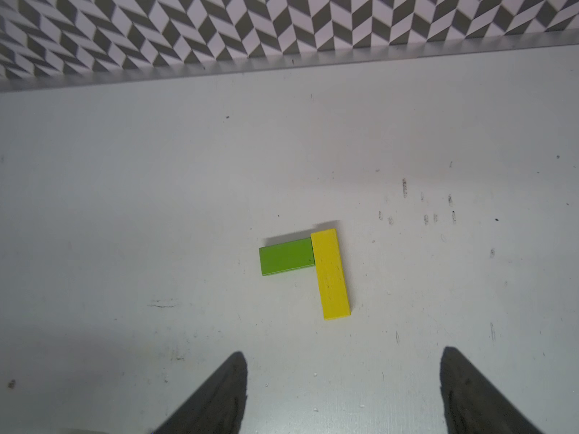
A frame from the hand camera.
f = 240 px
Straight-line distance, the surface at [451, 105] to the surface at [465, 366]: 30cm.
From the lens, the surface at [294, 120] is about 32cm away.
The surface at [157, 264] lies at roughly 32cm from the camera.
